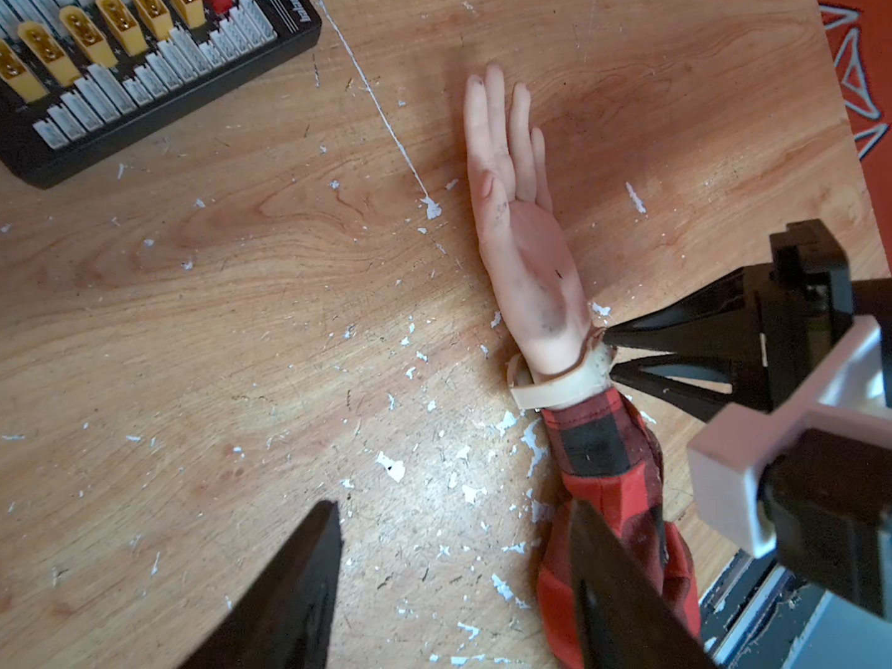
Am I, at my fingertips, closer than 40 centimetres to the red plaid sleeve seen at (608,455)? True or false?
True
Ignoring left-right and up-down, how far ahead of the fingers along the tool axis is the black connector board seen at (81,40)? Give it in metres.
0.126
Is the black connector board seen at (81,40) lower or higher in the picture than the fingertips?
Higher
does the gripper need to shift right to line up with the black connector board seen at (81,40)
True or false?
False
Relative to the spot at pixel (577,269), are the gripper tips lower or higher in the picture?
Lower
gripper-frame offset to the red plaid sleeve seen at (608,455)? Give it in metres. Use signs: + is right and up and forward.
[0.092, -0.107, 0.114]
